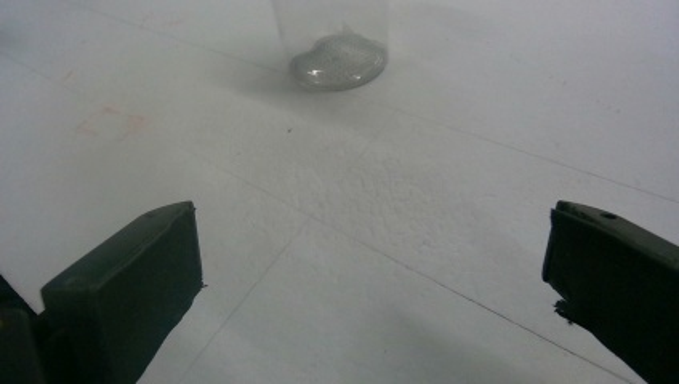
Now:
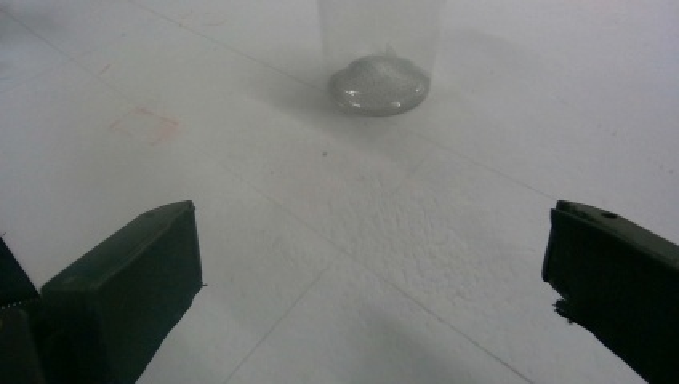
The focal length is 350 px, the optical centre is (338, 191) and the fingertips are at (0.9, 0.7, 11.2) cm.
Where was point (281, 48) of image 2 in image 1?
[241, 39]
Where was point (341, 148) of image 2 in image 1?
[305, 123]
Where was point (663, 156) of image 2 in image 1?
[611, 97]
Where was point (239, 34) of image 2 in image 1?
[199, 29]
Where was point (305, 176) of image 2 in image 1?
[271, 153]
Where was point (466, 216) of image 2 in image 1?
[428, 172]
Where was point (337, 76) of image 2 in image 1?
[297, 58]
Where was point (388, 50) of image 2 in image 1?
[344, 28]
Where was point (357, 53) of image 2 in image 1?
[315, 35]
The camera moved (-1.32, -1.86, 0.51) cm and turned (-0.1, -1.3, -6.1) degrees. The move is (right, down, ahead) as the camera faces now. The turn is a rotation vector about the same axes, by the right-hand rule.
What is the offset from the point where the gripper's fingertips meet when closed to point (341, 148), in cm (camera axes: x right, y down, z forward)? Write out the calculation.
Same point in image 1: (305, 123)
Lens distortion: small
Corrected for the turn = (305, 123) rotated by (0.1, 1.3, 6.1) degrees = (320, 120)
Disparity in y = 120 − 148 = -28 px
Pixels from centre = 120 − 191 = -71 px
Depth = (focal length × move down − pixels from centre × move ahead) / disparity = (350 × (-1.86) − (-71) × 0.51) / (-28) = (-651 − (-36.21)) / (-28) = -614.79 / (-28) = 22.0 cm
Right of the camera = (x − centre x) × depth / focal length = (341 − 338) × 22.0 / 350 = 0.2 cm
Down from the camera = (y − centre y) × depth / focal length = (148 − 191) × 22.0 / 350 = -2.7 cm
Offset = (right, down, depth) − fingertips = (0.2, -2.7, 22.0) − (0.9, 0.7, 11.2) = (-0.7, -3.4, 10.8) cm
Would the fingertips close on that exact spot? no
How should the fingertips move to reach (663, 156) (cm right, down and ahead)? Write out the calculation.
Same point in image 1: (611, 97)
Lens distortion: small
Corrected for the turn = (611, 97) rotated by (0.1, 1.3, 6.1) degrees = (633, 125)
Disparity in y = 125 − 156 = -31 px
Pixels from centre = 125 − 191 = -66 px
Depth = (focal length × move down − pixels from centre × move ahead) / disparity = (350 × (-1.86) − (-66) × 0.51) / (-31) = (-651 − (-33.66)) / (-31) = -617.34 / (-31) = 19.9 cm
Right of the camera ≈ 18.7 cm
Down from the camera ≈ -2.0 cm
Offset = (right, down, depth) − fingertips = (18.7, -2.0, 19.9) − (0.9, 0.7, 11.2) = (17.8, -2.7, 8.7) cm
Would the fingertips close on that exact spot? no
